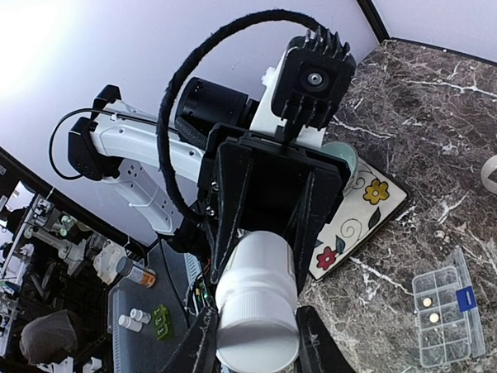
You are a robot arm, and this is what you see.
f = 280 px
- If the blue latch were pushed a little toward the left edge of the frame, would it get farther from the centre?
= no
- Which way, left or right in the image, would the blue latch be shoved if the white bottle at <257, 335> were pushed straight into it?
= right
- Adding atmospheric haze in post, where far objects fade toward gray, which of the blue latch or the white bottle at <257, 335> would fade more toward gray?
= the blue latch
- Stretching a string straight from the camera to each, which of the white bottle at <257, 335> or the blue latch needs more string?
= the blue latch
